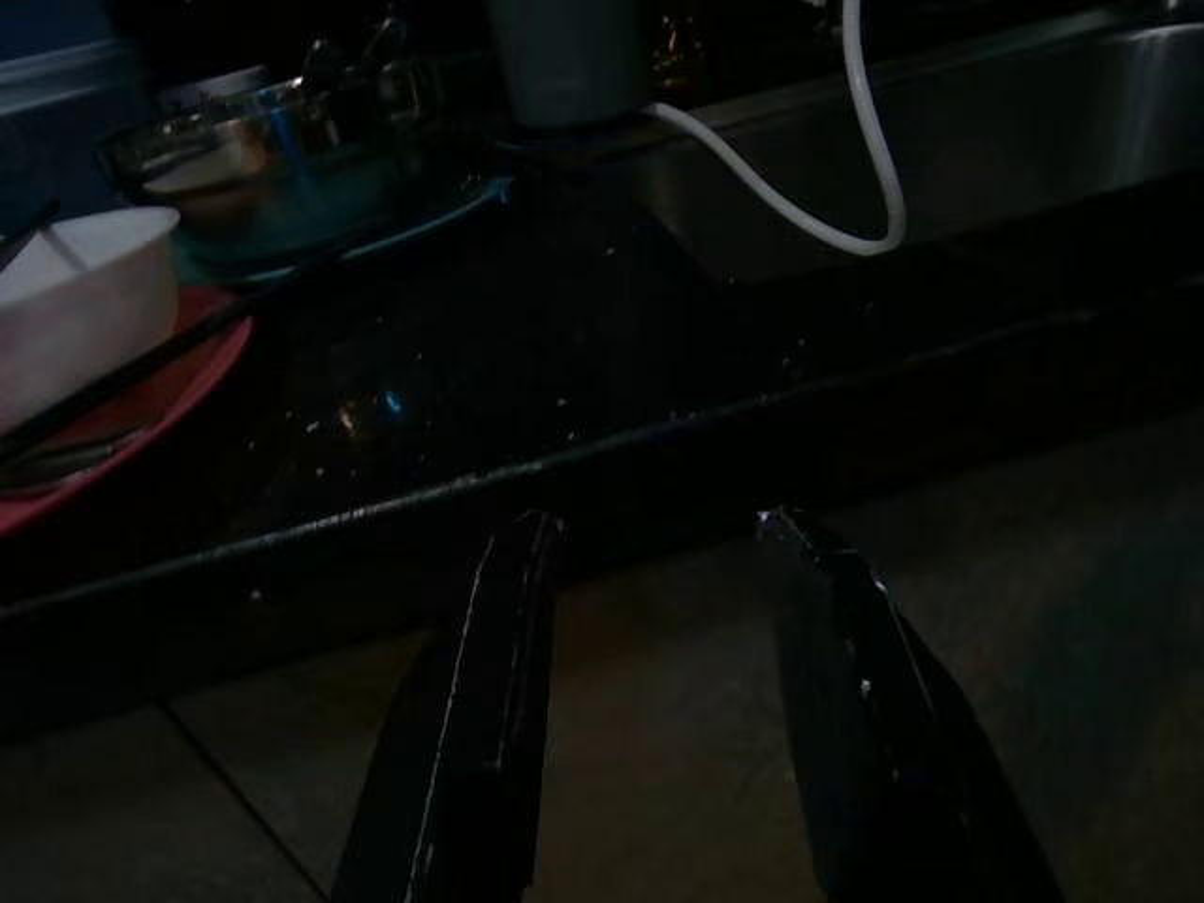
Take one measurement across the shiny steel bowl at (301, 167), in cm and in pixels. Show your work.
Physical size ≈ 13.1 cm
Endpoints: (160, 204), (429, 134)
Size in pixels = √((429 − 160)² + (204 − 134)²) = 278 px
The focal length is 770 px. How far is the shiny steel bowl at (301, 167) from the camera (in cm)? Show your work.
Depth = focal length × physical size ÷ size in pixels = 770 × 13.1 ÷ 278 = 36.3 cm
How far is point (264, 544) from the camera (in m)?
0.201
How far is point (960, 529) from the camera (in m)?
0.281
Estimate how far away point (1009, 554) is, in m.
0.293
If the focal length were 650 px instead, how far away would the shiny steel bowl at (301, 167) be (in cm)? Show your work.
Depth = focal length × physical size ÷ size in pixels = 650 × 13.1 ÷ 278 = 30.6 cm
